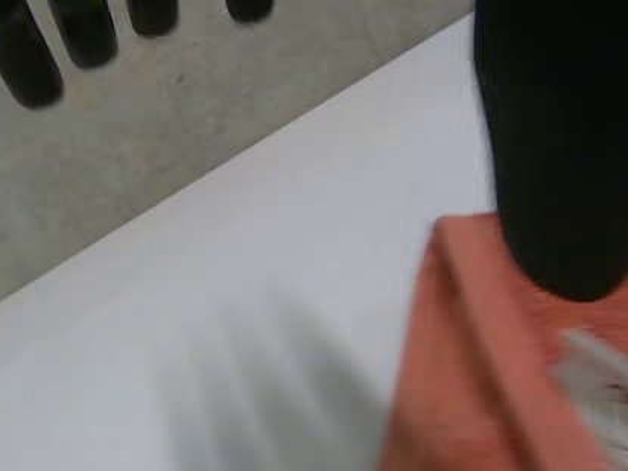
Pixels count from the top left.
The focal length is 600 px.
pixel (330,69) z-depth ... 25 in.
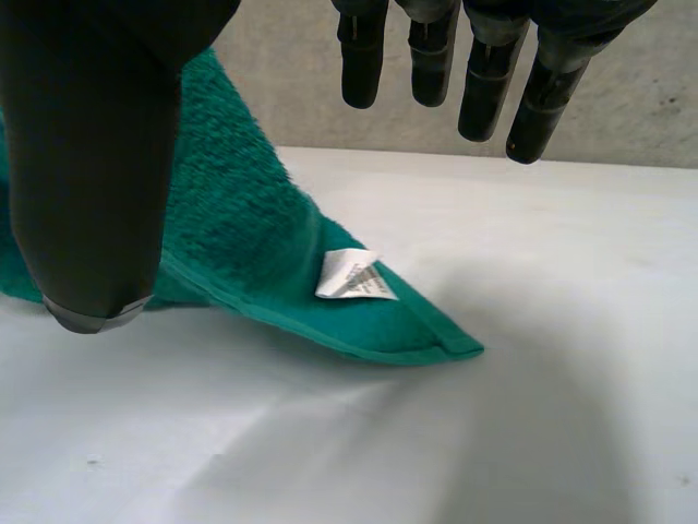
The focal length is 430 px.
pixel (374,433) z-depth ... 6 in.
